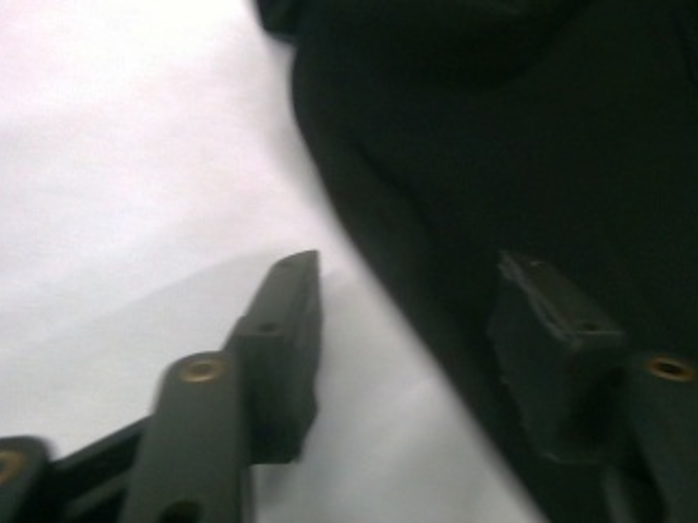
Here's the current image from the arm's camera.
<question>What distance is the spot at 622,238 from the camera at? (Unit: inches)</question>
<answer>around 5.3 inches</answer>
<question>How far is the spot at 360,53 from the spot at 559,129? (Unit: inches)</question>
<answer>around 2.5 inches</answer>
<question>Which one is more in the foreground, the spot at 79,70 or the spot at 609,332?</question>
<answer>the spot at 609,332</answer>
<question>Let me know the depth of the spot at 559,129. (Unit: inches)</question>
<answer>around 5.5 inches</answer>
